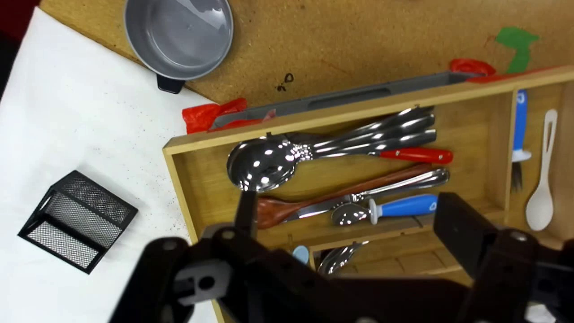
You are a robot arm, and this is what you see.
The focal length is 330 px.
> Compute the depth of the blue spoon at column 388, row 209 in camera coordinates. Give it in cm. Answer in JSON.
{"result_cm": 38.3}
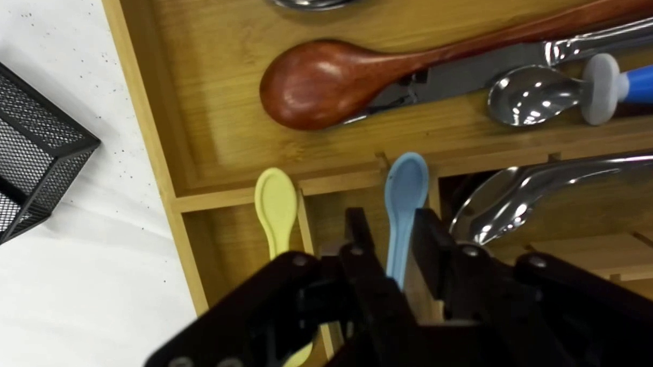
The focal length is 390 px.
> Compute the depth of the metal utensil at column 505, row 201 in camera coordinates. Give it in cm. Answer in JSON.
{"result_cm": 18.5}
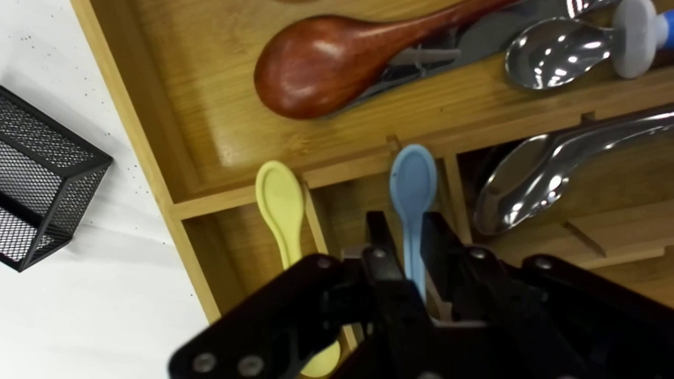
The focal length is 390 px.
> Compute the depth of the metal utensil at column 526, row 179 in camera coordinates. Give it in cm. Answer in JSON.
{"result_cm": 16.1}
